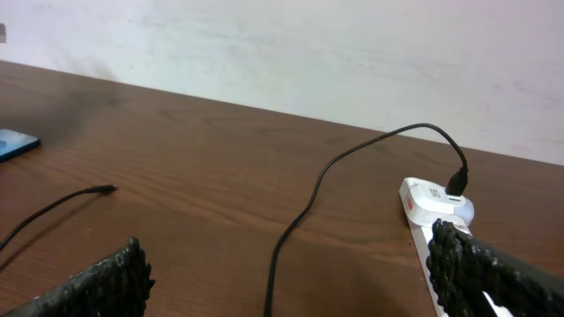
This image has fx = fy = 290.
Q: Does the adapter near 436,201 sit beyond the 20 centimetres mark from the camera? Answer yes or no.
A: Yes.
Q: For my depth test, please say which of pixel 205,282 and pixel 431,93 is the farther object. Answer in a sentence.
A: Pixel 431,93 is more distant.
Q: Say whether pixel 53,29 sits closer to the lens than the light wall near 308,53 does. Answer yes or no.
A: No.
Q: What is the true 3D distance from pixel 431,93 to the adapter near 436,201? Tell me briefly.
A: Just about 30.2 centimetres.
Q: Depth check: which is nearer the camera, pixel 48,224 or pixel 191,125? Tell me briefly.
A: Closer: pixel 48,224
Q: depth of pixel 181,49
Answer in a sentence.
A: I'd say 59.4 centimetres.
Q: Pixel 69,27 is how far from the camera? Tell me briefly.
A: Somewhere near 62.2 centimetres.
Q: Measure the light wall near 308,53 to pixel 181,49, straight line. Tell me briefly.
A: Just about 26.5 centimetres.
